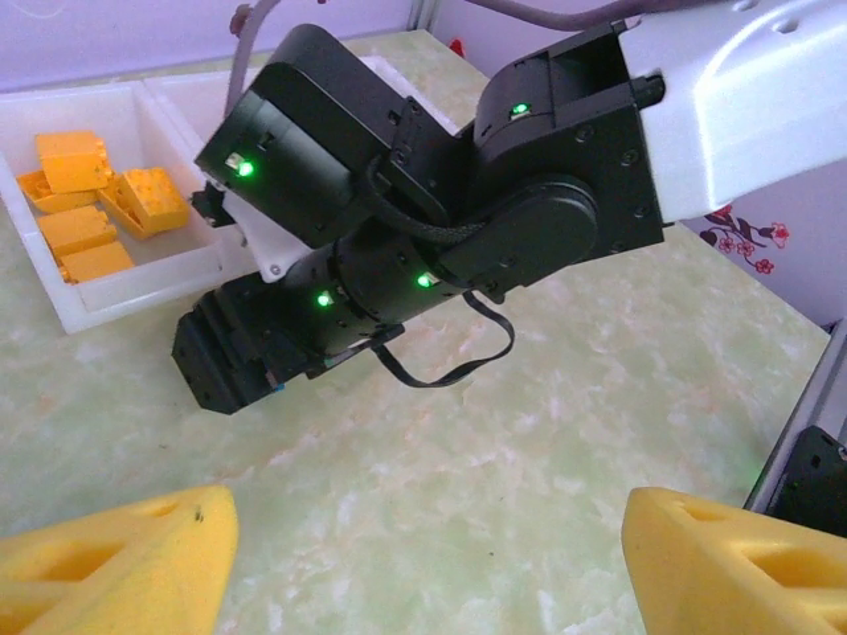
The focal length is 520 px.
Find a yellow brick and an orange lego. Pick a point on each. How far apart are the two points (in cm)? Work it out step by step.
Yellow brick: pixel (74, 159), depth ~ 38.3 cm
Orange lego: pixel (33, 184), depth ~ 39.8 cm
Gap across the image ~ 4.4 cm
Depth gap = 39.8 - 38.3 = 1.5 cm
Straight-line distance = sqrt(gap across the image**2 + depth gap**2) = sqrt(4.4**2 + 1.5**2) = 4.6 cm
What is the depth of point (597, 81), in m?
0.179
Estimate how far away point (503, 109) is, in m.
0.188
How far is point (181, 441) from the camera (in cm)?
33.3
